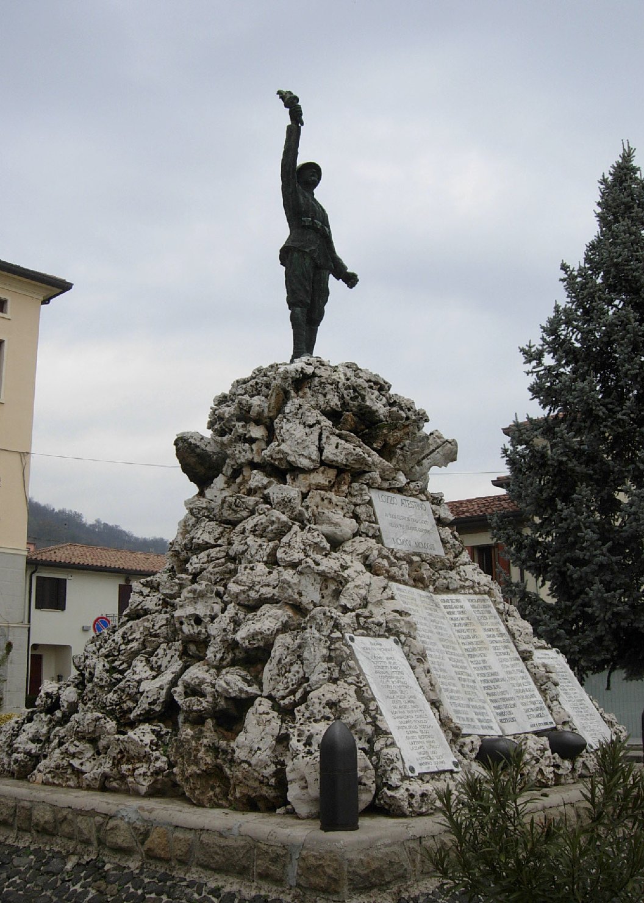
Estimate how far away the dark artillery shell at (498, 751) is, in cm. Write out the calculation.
Endpoints: (477, 752), (520, 752)
Actual size ≈ 25.9 cm
Apparent size = 520 − 477 = 43 px
Focal length ≈ 910 px
Depth = focal length × actual size / apparent size = 910 × 25.9 / 43 = 548.1 cm
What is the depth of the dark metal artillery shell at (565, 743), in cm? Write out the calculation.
Endpoints: (549, 745), (586, 745)
Actual size ≈ 26.3 cm
Apparent size = 586 − 549 = 37 px
Depth = focal length × actual size / apparent size = 910 × 26.3 / 37 = 646.8 cm
